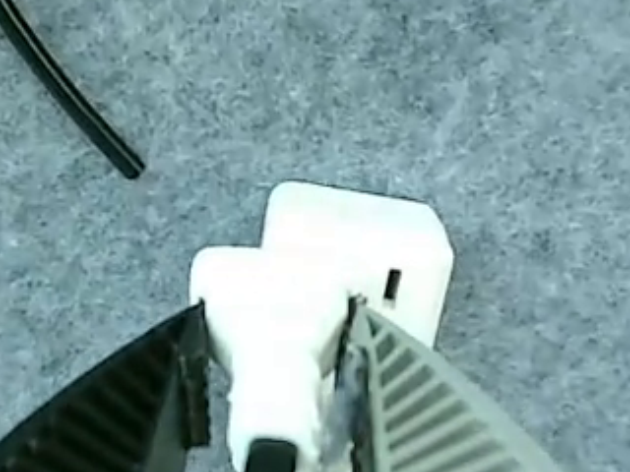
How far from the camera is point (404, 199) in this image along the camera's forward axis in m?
0.16

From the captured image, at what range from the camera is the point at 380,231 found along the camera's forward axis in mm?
142

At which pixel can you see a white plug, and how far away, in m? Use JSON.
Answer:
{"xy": [276, 368], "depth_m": 0.127}

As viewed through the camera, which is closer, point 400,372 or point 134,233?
point 400,372

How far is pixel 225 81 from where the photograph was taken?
152 mm

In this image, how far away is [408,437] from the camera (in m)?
0.11

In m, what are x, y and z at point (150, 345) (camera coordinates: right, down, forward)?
(-0.023, 0.015, 0.124)

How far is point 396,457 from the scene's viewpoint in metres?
0.10

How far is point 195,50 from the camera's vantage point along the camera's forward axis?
15.1 centimetres

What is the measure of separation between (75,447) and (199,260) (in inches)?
1.95

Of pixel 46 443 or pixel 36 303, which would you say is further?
pixel 36 303

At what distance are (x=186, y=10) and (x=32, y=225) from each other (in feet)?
0.16

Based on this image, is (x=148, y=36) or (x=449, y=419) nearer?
(x=449, y=419)

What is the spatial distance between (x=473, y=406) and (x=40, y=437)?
0.05 metres

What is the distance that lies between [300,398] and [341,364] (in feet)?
0.04

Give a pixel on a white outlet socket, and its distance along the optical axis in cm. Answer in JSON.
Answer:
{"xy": [369, 254], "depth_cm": 14.3}

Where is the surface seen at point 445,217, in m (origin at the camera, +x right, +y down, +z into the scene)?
(0.023, -0.003, 0.157)

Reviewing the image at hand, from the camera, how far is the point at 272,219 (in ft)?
0.48

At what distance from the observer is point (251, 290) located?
139 millimetres
